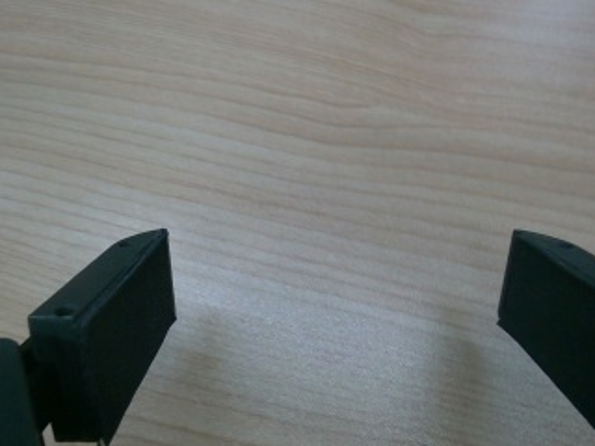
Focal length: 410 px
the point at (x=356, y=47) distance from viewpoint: 169 mm
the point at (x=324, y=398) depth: 106 mm
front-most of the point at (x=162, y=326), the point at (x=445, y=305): The point at (x=162, y=326)
